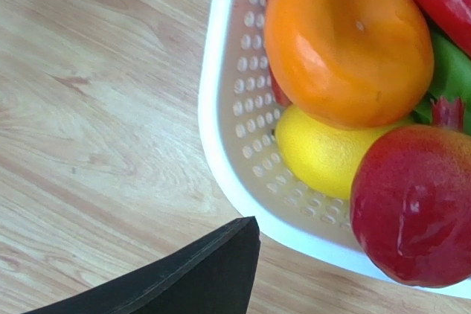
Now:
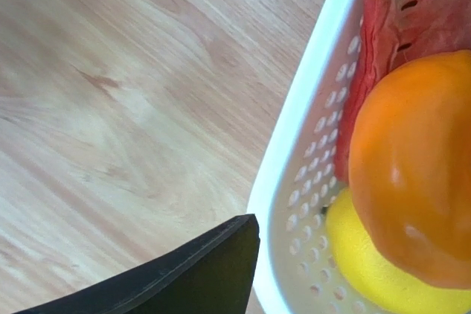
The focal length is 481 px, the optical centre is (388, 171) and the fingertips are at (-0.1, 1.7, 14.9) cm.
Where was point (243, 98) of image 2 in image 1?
[192, 67]
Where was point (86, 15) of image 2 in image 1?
[51, 27]
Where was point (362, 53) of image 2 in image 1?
out of view
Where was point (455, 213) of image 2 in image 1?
[350, 61]
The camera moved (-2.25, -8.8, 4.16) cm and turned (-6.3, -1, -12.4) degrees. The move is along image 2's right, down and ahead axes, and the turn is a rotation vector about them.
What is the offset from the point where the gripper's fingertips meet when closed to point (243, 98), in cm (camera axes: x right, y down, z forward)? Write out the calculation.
Match in image 1: (192, 67)
Lens distortion: small
Corrected for the turn = (192, 67) rotated by (6.3, 1, 12.4) degrees = (228, -29)
Disparity in y = -29 - 98 = -127 px
Pixels from centre = -29 - 171 = -200 px
Depth = (focal length · move down - pixels from centre · move ahead) / disparity = (481 · (-8.8) - (-200) · 4.16) / (-127) = (-4232.8 - (-832)) / (-127) = -3400.8 / (-127) = 26.8 cm
Right of the camera = (x - centre x) · depth / focal length = (243 - 388) · 26.8 / 481 = -8.1 cm
Down from the camera = (y - centre y) · depth / focal length = (98 - 171) · 26.8 / 481 = -4.1 cm
Offset = (right, down, depth) - fingertips = (-8.1, -4.1, 26.8) - (-0.1, 1.7, 14.9) = (-8.0, -5.8, 11.9) cm
Would closing now pinch that exact spot? no
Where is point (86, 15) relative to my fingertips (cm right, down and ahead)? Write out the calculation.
Match in image 1: (51, 27)
Lens distortion: small
Corrected for the turn = (51, 27) rotated by (6.3, 1, 12.4) degrees = (93, -102)
Disparity in y = -102 - 15 = -117 px
Pixels from centre = -102 - 171 = -273 px
Depth = (focal length · move down - pixels from centre · move ahead) / disparity = (481 · (-8.8) - (-273) · 4.16) / (-117) = (-4232.8 - (-1135.68)) / (-117) = -3097.12 / (-117) = 26.5 cm
Right of the camera ≈ -16.8 cm
Down from the camera ≈ -8.7 cm
Offset = (right, down, depth) - fingertips = (-16.8, -8.7, 26.5) - (-0.1, 1.7, 14.9) = (-16.7, -10.4, 11.6) cm
Would closing now pinch that exact spot? no
